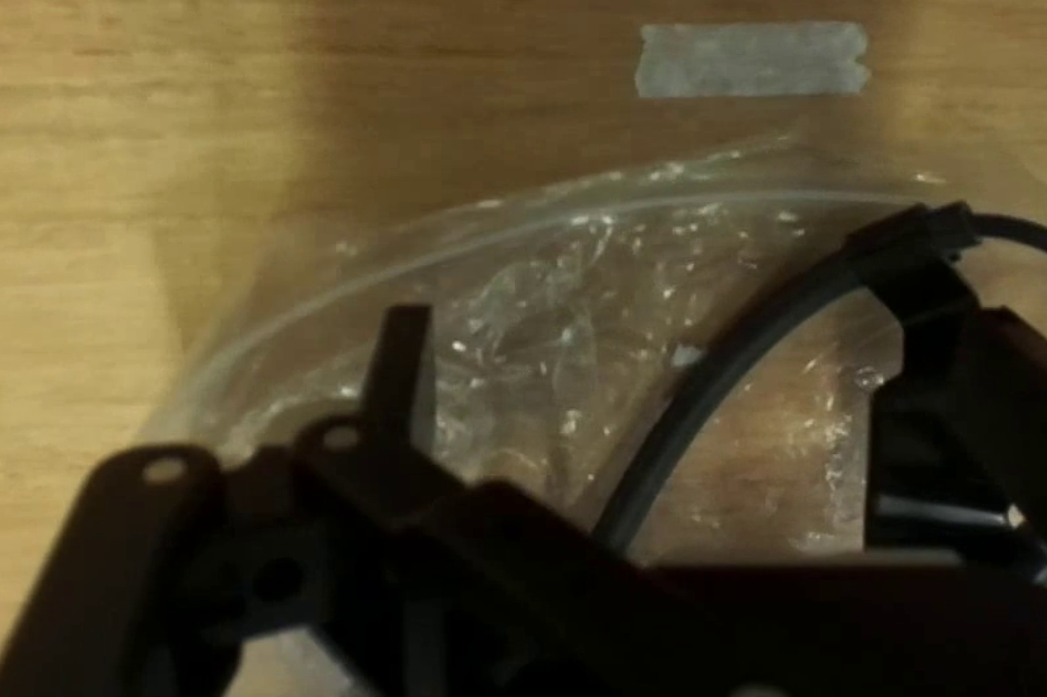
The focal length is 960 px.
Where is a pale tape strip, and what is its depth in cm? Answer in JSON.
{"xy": [752, 61], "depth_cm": 16.9}
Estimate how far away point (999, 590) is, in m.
0.09
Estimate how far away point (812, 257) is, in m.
0.19
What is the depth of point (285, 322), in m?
0.18
